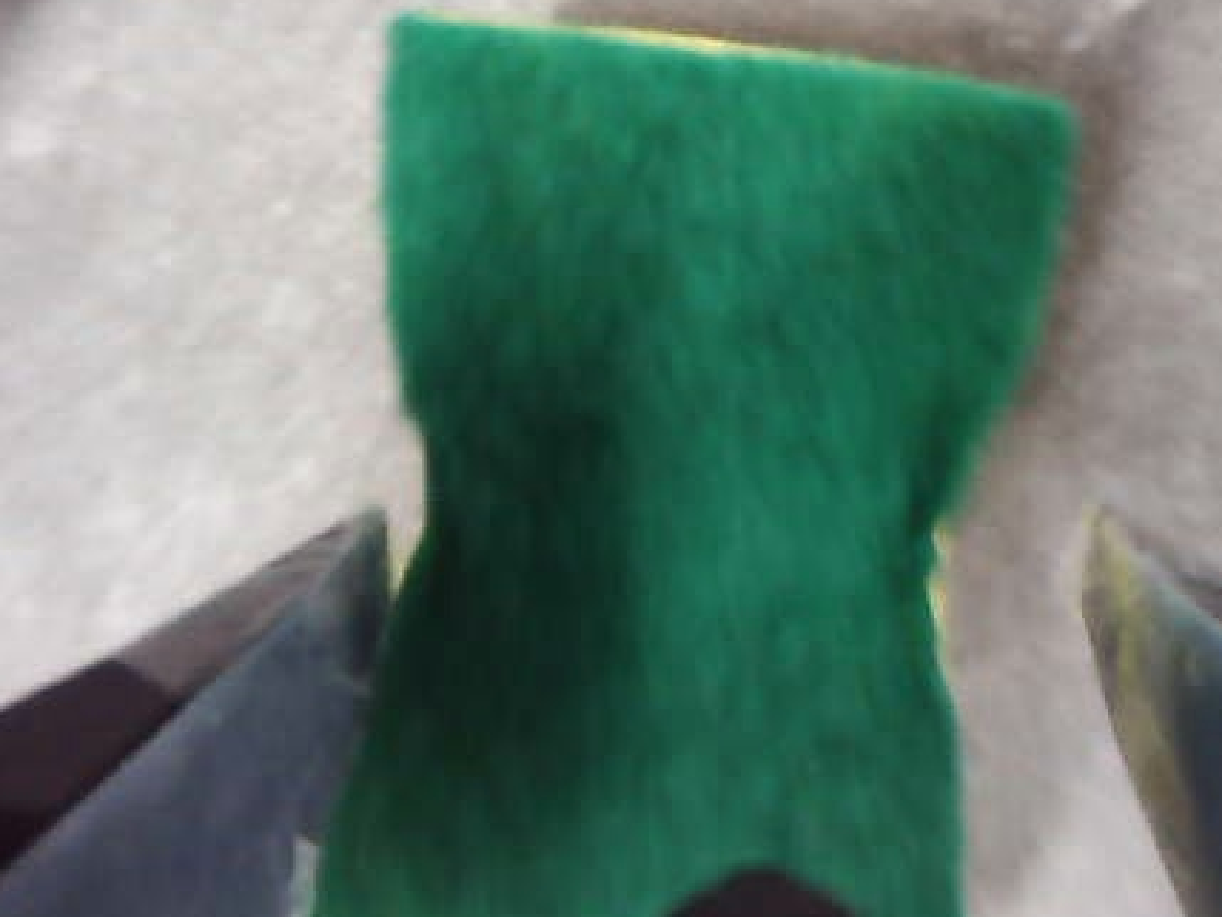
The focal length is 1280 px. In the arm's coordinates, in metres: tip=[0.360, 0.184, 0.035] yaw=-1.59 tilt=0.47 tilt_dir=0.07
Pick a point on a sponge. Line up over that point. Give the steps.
Sponge: pixel (705, 442)
Going straight down, the gripper lands at: (739, 543)
Error right in the picture ≈ -0.003 m
Error up in the picture ≈ 0.011 m
Picture right, in the arm's axes = (cos(yaw), sin(yaw)) = (cos(-1.59), sin(-1.59)) = (-0.019, -1.000)
Picture up, in the arm's axes = (-sin(yaw), cos(yaw)) = (1.000, -0.019)
Move = error right × picture right + error up × picture up = -0.003 × (-0.019, -1.000) + 0.011 × (1.000, -0.019) = (0.011, 0.003) m
Target = tip + move = (0.360, 0.184) + (0.011, 0.003) = (0.371, 0.187) m
Distance to move = √(0.011² + 0.003²) = 0.011 m
Lined up before moving (within 0.02 m)? 0.011 < 0.02, so yes
